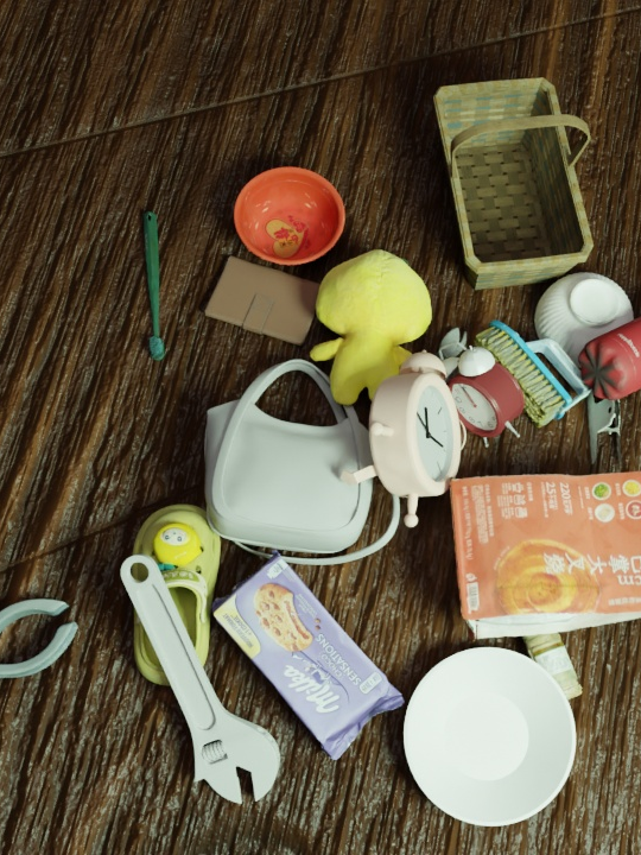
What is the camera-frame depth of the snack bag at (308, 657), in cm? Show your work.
Opposite edges: (244, 581), (365, 725)
True size across the view ≈ 19.4 cm
Apparent size = √((365 - 244)² + (725 - 581)²) = 188 px
Focal length ≈ 1090 px
Distance = focal length · true size / apparent size = 1090 · 19.4 / 188 = 112.5 cm
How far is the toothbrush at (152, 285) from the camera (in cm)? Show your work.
Opposite edges: (149, 211), (157, 361)
True size across the view ≈ 17.6 cm
Apparent size = √((157 - 149)² + (361 - 211)²) = 150 px
Distance = focal length · true size / apparent size = 1090 · 17.6 / 150 = 127.9 cm
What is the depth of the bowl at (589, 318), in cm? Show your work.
Opposite edges: (539, 338), (615, 281)
True size across the view ≈ 11.1 cm
Apparent size = √((615 - 539)² + (338 - 281)²) = 95 px
Distance = focal length · true size / apparent size = 1090 · 11.1 / 95 = 127.4 cm
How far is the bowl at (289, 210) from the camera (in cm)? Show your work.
Opposite edges: (233, 216), (345, 216)
True size across the view ≈ 13.4 cm
Apparent size = 345 - 233 = 112 px
Distance = focal length · true size / apparent size = 1090 · 13.4 / 112 = 130.4 cm
